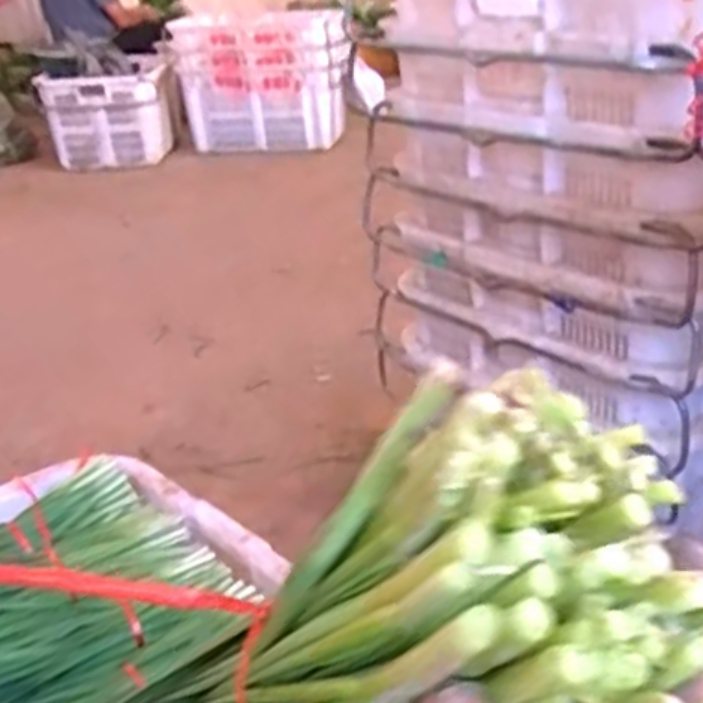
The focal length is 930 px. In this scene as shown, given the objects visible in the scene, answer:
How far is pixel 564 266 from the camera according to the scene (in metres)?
0.999

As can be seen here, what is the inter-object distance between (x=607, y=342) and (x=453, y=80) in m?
0.339

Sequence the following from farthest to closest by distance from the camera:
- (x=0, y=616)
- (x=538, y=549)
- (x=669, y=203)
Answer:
(x=669, y=203), (x=0, y=616), (x=538, y=549)

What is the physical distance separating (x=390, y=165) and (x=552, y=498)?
101.5 cm

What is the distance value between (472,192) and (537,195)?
9.9cm

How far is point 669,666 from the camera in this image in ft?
0.666

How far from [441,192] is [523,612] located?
0.977 m

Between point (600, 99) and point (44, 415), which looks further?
point (44, 415)

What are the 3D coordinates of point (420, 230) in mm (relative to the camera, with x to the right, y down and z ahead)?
(88, -152, 1178)

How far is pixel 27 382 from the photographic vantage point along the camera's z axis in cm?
211.9

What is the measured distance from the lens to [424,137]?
112.6cm

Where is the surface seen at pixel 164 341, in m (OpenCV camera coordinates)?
(-0.439, -0.022, 2.240)

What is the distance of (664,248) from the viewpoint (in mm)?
868

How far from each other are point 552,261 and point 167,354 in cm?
135.5

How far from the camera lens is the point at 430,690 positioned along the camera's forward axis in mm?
194

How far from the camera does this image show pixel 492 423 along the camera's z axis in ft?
0.700

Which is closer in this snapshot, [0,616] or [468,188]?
[0,616]

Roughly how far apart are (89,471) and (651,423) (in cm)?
59.5

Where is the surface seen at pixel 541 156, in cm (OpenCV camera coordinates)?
(19.8, -20.1, 96.9)

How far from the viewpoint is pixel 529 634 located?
0.615 ft

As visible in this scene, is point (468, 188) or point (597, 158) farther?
point (468, 188)

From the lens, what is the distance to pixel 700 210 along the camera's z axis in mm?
860

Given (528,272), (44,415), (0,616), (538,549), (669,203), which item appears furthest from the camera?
(44,415)
